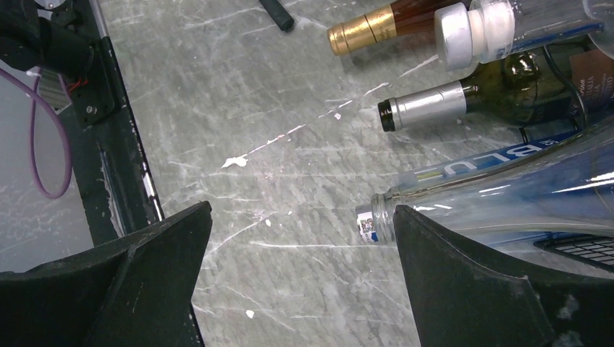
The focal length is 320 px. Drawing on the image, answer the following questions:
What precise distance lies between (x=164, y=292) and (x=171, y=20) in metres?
0.42

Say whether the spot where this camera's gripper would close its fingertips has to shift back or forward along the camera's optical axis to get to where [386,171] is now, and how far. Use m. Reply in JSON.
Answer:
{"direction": "forward", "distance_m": 0.175}

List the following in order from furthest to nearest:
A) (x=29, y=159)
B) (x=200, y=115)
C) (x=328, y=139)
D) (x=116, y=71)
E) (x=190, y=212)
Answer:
(x=29, y=159)
(x=116, y=71)
(x=200, y=115)
(x=328, y=139)
(x=190, y=212)

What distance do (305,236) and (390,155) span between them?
126 mm

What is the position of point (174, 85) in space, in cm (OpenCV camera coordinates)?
(-18.2, -11.4, 41.2)

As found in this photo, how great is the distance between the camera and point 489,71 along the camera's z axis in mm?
245

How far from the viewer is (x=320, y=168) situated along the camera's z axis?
345 mm

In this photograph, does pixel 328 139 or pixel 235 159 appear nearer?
pixel 328 139

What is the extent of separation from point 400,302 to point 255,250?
0.543ft

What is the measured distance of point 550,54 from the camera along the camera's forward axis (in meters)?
0.22

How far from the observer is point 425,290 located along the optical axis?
10.6 centimetres

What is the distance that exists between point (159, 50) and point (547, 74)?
0.44 metres

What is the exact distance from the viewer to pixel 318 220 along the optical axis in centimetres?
34.1

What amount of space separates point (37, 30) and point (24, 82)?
7.26 inches

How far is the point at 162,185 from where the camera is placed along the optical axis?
0.41 meters

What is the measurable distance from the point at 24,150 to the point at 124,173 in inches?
8.10

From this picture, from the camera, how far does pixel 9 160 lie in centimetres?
49.3

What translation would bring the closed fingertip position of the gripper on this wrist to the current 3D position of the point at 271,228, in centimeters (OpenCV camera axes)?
(-4.0, 4.5, 20.8)

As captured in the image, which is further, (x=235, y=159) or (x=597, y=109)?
(x=235, y=159)

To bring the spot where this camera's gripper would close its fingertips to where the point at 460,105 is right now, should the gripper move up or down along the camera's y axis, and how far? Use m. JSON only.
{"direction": "up", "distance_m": 0.072}

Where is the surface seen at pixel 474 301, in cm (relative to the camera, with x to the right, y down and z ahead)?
(3.8, 3.0, 7.3)

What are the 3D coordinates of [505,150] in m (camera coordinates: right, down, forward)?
(0.156, -0.018, 0.251)

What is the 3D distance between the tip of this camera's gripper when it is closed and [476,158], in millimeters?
175

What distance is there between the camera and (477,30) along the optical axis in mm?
148

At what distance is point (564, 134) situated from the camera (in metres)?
0.24

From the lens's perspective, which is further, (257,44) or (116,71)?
(116,71)

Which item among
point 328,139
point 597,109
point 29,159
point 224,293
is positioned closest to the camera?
point 597,109
